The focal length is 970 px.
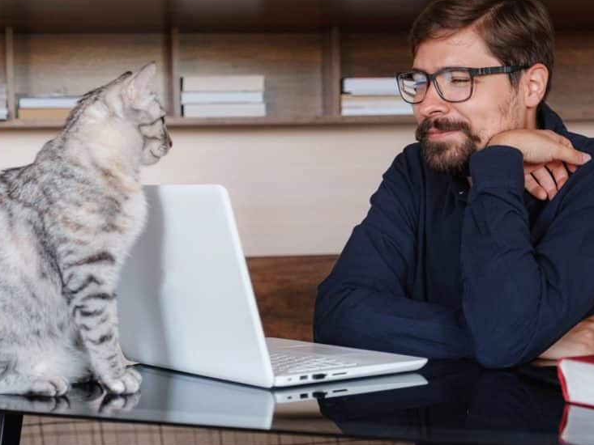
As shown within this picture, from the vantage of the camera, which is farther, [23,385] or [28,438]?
[28,438]

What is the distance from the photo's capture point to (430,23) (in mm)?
1653

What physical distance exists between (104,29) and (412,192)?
1.54m

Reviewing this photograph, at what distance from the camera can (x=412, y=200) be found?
5.63 ft

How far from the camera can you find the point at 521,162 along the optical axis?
55.1 inches

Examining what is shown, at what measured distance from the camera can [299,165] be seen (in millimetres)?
3119

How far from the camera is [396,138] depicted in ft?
10.3

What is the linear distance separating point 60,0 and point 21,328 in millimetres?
1534

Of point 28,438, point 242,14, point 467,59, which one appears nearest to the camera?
point 467,59

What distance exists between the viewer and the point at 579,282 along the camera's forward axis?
127 cm

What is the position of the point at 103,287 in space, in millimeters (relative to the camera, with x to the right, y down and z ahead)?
(-225, 76, 1126)

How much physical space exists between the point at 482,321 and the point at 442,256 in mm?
418

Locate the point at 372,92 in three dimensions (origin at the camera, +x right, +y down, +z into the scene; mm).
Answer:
(226, -390, 2922)

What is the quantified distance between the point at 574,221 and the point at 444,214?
1.17 feet

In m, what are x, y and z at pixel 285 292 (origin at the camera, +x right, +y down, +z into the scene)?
(-0.03, 0.22, 2.99)

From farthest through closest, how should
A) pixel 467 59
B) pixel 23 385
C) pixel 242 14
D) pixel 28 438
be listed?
pixel 242 14 > pixel 28 438 > pixel 467 59 > pixel 23 385

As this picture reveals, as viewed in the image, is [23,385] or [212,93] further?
[212,93]

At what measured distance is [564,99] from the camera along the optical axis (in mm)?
3203

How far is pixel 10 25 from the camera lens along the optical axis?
111 inches

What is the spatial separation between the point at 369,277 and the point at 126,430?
3.05 ft

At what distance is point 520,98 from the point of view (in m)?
1.68

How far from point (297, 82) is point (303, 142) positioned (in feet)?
0.63

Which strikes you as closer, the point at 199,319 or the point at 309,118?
the point at 199,319
